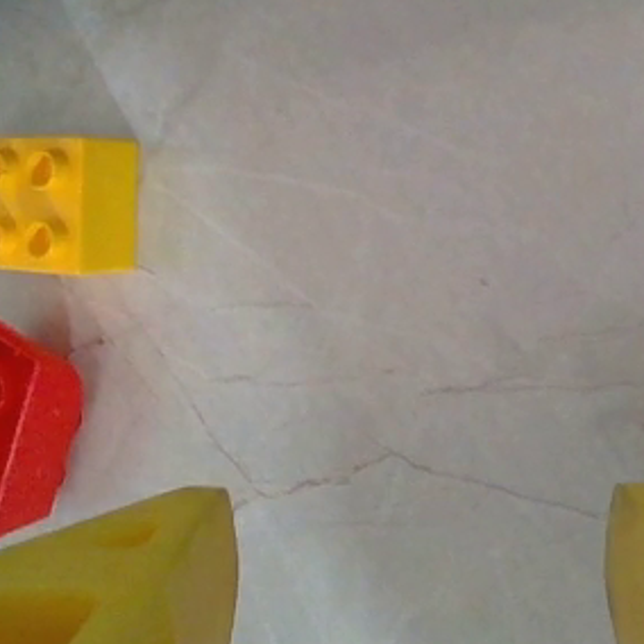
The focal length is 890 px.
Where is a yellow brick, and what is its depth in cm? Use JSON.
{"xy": [44, 202], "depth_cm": 20.4}
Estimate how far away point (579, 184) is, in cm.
17.3
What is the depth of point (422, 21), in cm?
18.7
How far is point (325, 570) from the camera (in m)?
0.195
